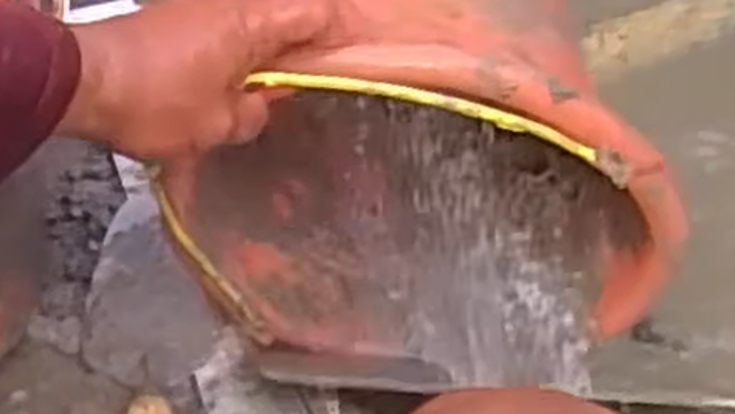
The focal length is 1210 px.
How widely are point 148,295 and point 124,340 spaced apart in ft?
0.108

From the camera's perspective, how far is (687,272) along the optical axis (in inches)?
35.14

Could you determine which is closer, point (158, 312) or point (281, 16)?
point (281, 16)

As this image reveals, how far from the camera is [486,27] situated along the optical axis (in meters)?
0.660

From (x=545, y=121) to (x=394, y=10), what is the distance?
0.111 metres

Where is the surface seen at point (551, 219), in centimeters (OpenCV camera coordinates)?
(11.4, 0.8, 77.4)

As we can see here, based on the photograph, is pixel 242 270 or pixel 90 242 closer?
pixel 242 270

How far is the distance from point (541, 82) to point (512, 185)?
8.23 inches

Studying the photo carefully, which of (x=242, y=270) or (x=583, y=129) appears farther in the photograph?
(x=242, y=270)

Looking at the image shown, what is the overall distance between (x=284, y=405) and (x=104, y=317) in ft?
0.436

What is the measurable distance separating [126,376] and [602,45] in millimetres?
538

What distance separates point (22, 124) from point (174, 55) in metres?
0.087

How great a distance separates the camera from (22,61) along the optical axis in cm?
45.2

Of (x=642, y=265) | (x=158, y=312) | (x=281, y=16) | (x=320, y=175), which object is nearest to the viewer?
(x=281, y=16)

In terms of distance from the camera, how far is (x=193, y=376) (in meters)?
0.766

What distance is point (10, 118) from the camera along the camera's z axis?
456mm

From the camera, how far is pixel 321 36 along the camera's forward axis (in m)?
0.585

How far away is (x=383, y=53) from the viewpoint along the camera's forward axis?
59.3cm

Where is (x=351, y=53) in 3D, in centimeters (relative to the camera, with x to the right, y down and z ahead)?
(-0.8, -7.5, 59.3)

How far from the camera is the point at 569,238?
76.2cm

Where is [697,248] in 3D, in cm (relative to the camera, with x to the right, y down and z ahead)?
(23.8, 3.0, 90.8)

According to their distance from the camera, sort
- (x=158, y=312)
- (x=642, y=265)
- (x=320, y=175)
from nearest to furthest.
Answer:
(x=642, y=265) → (x=158, y=312) → (x=320, y=175)

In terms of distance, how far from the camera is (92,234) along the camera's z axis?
85.8cm
